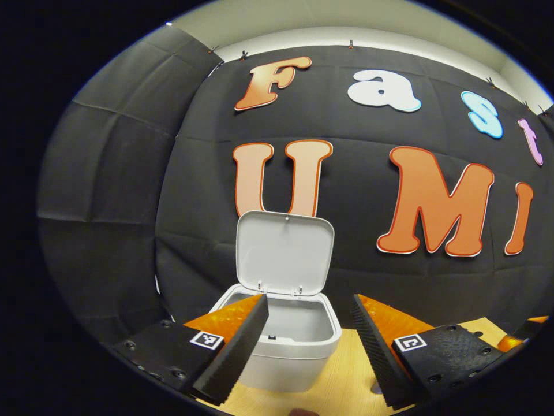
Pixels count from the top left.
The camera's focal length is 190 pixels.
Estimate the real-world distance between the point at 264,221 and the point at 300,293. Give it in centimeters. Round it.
Approx. 21 cm
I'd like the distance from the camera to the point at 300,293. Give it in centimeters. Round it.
Approx. 40 cm
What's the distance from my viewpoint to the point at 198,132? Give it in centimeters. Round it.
Approx. 67 cm
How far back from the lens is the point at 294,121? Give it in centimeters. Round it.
Approx. 55 cm
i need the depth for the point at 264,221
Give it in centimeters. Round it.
Approx. 39 cm
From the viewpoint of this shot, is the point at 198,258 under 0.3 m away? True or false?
False
